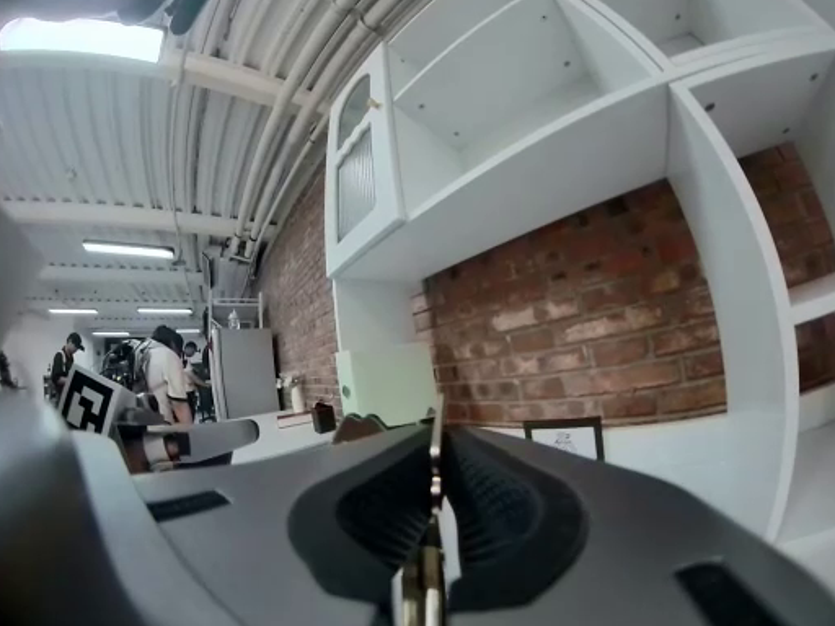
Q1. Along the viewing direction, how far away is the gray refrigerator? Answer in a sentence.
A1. I'd say 176.6cm.

